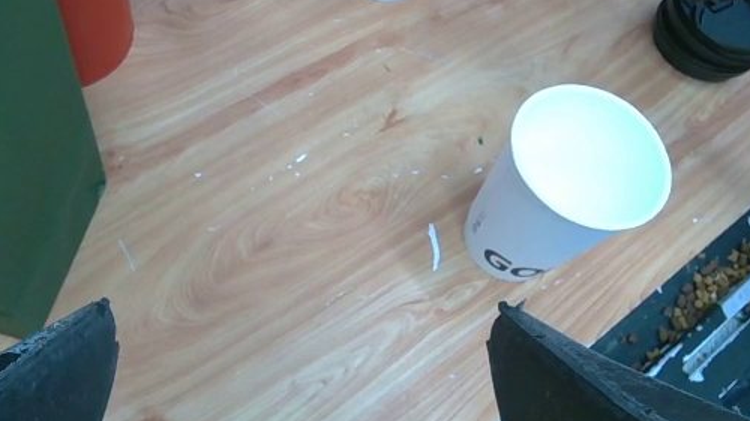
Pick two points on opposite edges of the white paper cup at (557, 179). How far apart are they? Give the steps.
Real size ≈ 8.2 cm
Endpoints: (522, 106), (589, 247)
Size in the image = √((589 - 522)² + (247 - 106)²) = 156 px
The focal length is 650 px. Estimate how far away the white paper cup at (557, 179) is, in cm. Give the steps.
Depth = focal length × real size / size in the image = 650 × 8.2 / 156 = 34.2 cm
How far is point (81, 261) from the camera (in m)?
0.390
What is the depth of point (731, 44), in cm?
49.9
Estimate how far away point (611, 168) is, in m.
0.345
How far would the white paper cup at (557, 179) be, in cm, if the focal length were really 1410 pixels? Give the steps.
Depth = focal length × real size / size in the image = 1410 × 8.2 / 156 = 74.1 cm
